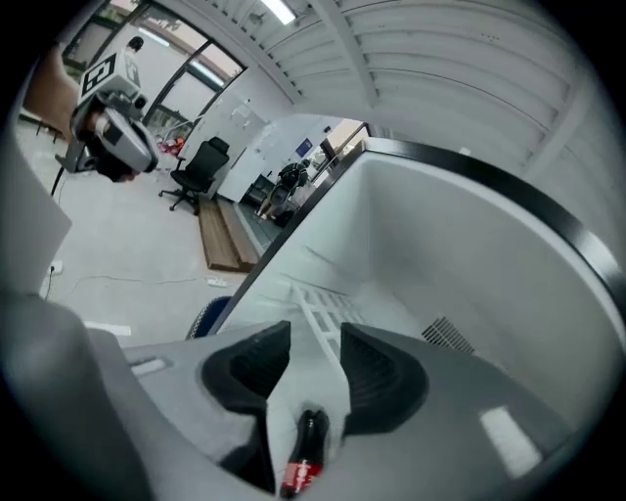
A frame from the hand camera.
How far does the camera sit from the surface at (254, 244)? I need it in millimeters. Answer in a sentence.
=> The surface at (254, 244) lies at roughly 2203 mm from the camera.
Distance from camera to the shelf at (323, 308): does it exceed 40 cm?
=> No
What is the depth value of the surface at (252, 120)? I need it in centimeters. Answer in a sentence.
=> The range from the camera to the surface at (252, 120) is 198.6 cm.
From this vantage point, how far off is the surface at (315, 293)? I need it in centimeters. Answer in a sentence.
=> Seen from the camera, the surface at (315, 293) lies at a depth of 19.7 cm.
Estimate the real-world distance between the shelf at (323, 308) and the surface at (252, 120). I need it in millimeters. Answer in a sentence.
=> distance from the shelf at (323, 308) to the surface at (252, 120) is roughly 3134 mm
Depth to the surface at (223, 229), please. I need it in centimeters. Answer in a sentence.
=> The estimated depth of the surface at (223, 229) from the camera is 206.0 cm.
